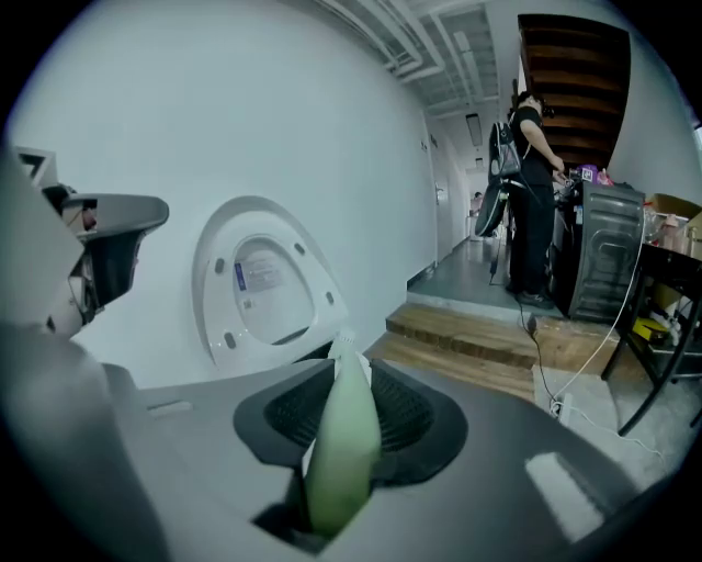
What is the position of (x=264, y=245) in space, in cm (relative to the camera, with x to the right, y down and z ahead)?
(-26.9, -9.8, 45.7)

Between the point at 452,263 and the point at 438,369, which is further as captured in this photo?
the point at 452,263

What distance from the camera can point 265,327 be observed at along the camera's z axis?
17.18 inches

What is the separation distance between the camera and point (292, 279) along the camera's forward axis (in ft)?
1.669

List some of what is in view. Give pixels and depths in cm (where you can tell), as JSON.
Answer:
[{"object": "lid", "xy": [263, 287], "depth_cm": 44.9}, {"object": "handle", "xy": [342, 439]}, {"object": "person", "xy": [532, 198]}]

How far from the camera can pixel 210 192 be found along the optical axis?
368mm

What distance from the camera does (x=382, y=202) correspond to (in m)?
1.000

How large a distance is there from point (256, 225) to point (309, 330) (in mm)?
342

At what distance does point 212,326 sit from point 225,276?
0.398 feet

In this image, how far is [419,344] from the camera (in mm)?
1008

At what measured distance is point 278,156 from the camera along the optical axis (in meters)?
0.503

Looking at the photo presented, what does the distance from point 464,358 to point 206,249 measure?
124.9cm

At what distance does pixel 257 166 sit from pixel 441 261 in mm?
2334

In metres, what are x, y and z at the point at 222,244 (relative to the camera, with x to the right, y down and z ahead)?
(-0.336, -0.086, 0.350)

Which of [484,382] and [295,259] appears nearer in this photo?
[295,259]

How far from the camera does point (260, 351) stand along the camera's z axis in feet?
1.122

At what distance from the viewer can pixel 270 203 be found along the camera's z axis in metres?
0.453

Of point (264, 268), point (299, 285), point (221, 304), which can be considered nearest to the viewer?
point (221, 304)
